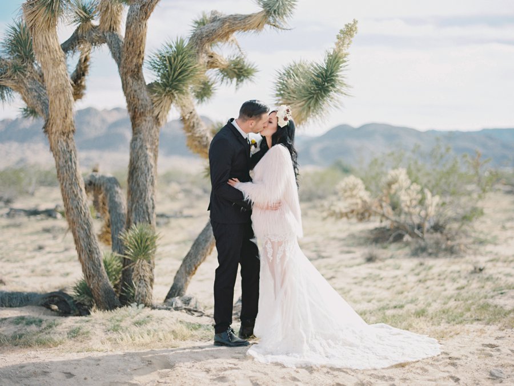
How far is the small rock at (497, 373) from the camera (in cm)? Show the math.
Endpoints: (489, 374), (504, 374)
Actual size ≈ 12.1 cm
Size in the image = 504 - 489 = 15 px
Focal length ≈ 490 px
Distance = focal length · actual size / size in the image = 490 · 12.1 / 15 = 395.3 cm
